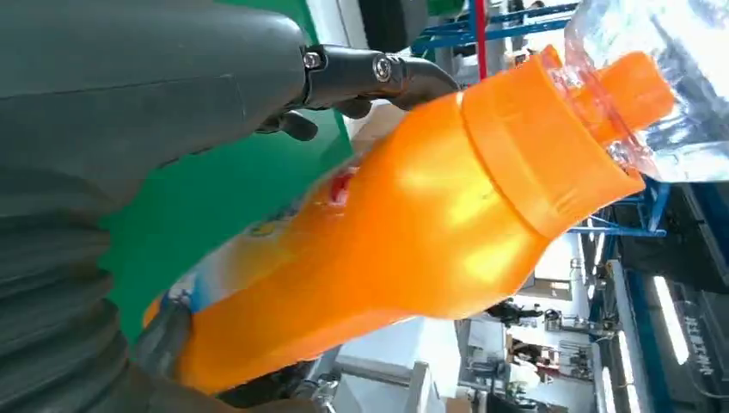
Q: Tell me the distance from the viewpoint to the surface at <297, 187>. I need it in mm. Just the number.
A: 626
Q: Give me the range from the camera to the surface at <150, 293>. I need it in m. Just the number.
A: 0.400
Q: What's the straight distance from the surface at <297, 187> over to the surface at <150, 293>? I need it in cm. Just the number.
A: 28.6
